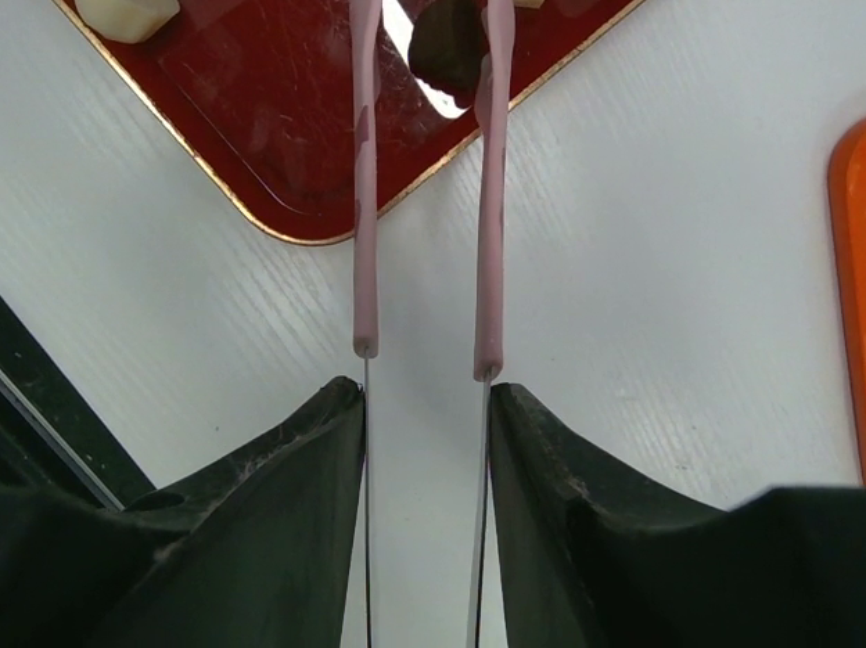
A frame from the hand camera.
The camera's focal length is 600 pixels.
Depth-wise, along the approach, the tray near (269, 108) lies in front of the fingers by 107 mm.
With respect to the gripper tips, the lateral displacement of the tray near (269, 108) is 56 mm left.
